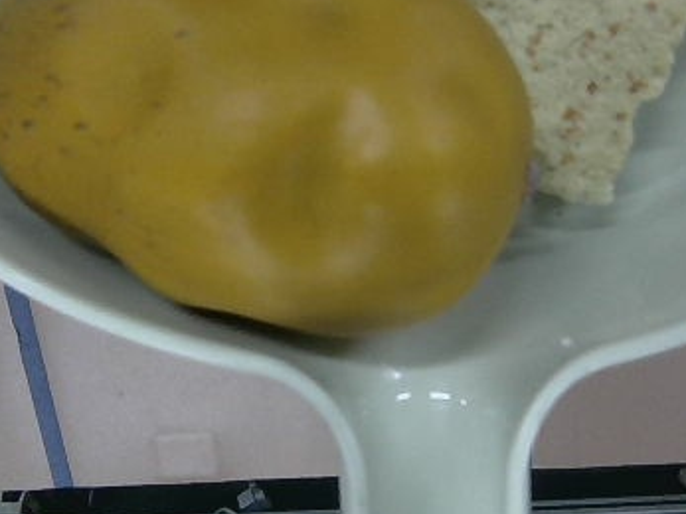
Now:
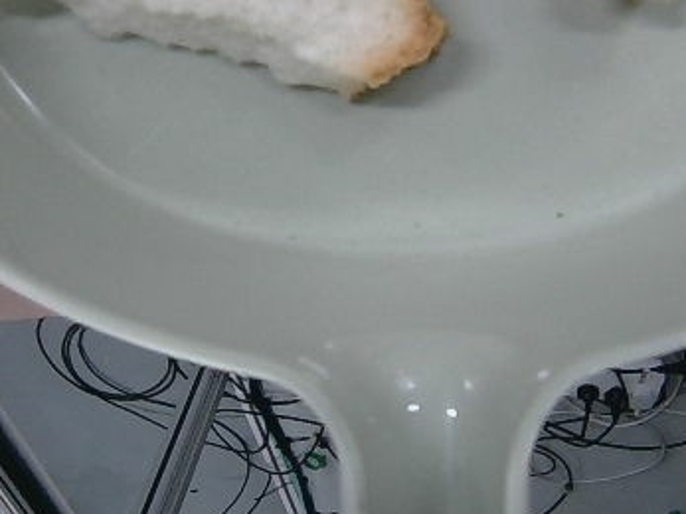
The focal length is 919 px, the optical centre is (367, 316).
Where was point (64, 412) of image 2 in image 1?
out of view
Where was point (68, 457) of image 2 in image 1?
out of view
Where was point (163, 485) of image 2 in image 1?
out of view
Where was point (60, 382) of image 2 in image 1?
out of view
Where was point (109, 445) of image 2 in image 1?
out of view
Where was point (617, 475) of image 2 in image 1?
out of view
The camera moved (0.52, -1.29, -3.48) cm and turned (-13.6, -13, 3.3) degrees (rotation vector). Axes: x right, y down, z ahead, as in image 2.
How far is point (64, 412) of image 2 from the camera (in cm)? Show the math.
Same point in image 1: out of view, so can't triangulate
Depth by eye ~ 190.5 cm
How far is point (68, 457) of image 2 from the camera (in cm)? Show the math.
Same point in image 1: out of view, so can't triangulate
Depth by eye ~ 200.1 cm
